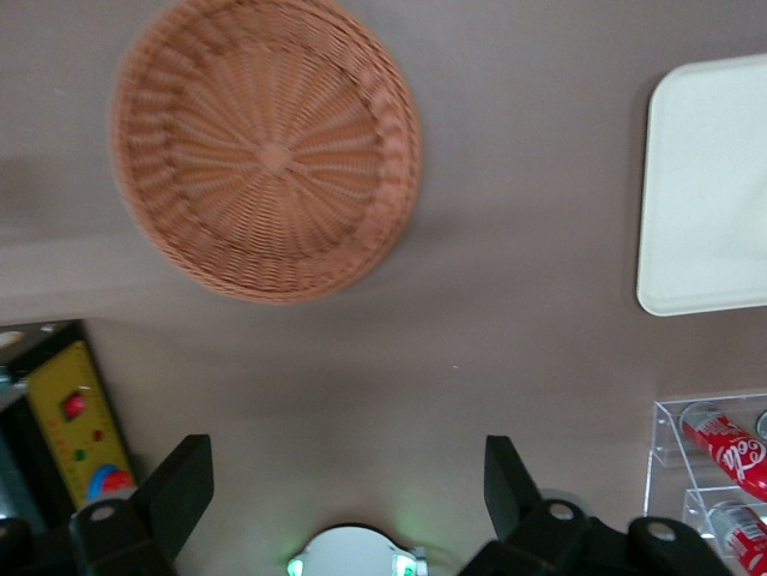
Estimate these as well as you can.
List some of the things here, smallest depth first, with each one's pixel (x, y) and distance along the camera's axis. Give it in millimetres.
- red soda bottle: [742, 456], 466 mm
- round wicker basket: [271, 150], 481 mm
- black yellow control box: [62, 448], 512 mm
- white plastic tray: [704, 241], 513 mm
- clear acrylic rack: [683, 483], 624 mm

